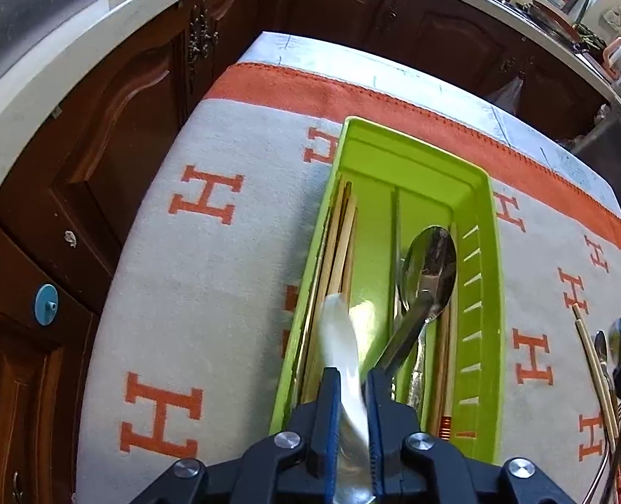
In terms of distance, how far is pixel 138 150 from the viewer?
0.370 meters

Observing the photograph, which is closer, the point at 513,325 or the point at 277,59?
the point at 513,325

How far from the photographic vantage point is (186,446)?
141 mm

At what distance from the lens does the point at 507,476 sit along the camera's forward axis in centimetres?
5.0

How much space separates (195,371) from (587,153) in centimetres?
119.9

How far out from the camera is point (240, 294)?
0.189 meters

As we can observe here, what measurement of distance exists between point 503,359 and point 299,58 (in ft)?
1.201

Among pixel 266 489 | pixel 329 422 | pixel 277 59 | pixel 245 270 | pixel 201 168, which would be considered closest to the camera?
pixel 266 489

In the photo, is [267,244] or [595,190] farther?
[595,190]

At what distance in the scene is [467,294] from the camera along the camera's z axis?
19.7 cm

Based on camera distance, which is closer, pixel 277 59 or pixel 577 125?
pixel 277 59

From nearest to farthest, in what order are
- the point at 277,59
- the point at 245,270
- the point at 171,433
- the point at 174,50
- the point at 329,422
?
the point at 329,422, the point at 171,433, the point at 245,270, the point at 277,59, the point at 174,50

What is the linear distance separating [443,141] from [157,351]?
312mm

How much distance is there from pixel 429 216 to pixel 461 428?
0.159 metres

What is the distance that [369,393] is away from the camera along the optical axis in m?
0.096

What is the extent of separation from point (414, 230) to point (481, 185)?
6.5 cm

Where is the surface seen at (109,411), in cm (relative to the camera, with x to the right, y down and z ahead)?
(-11.6, 8.2, 14.1)

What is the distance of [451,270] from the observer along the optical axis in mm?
193

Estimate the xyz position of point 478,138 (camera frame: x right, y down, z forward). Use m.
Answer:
(0.189, -0.139, 0.326)

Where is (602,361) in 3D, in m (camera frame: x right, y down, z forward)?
(0.288, 0.098, 0.210)

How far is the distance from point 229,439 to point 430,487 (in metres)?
0.125

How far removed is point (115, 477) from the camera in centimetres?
12.3

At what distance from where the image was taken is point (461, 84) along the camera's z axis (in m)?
0.803
